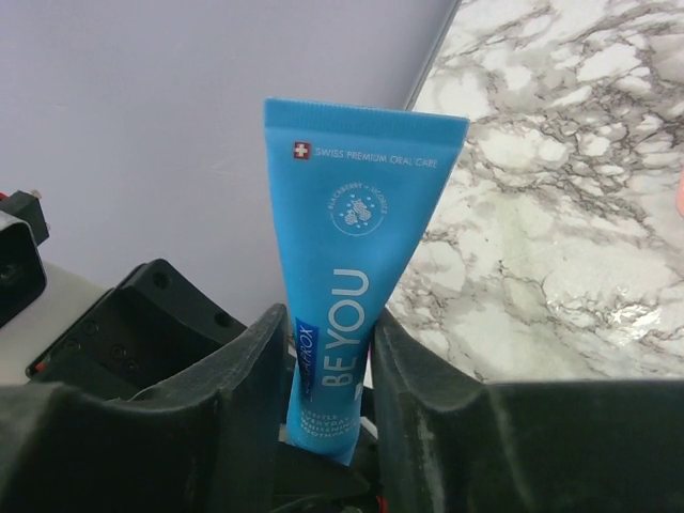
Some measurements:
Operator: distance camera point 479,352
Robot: 43.3 centimeters.
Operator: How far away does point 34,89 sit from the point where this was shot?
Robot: 43.8 centimeters.
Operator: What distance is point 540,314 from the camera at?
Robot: 40.0 centimeters.
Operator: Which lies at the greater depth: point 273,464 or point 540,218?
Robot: Point 540,218.
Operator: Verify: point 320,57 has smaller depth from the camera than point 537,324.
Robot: No.
